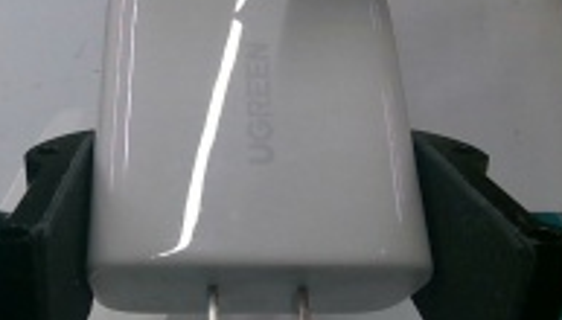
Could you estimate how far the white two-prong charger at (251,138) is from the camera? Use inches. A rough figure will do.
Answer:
~3 in
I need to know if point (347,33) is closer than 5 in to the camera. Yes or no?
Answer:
yes
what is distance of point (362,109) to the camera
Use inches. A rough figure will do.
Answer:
~3 in
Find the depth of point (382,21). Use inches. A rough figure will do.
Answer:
~4 in
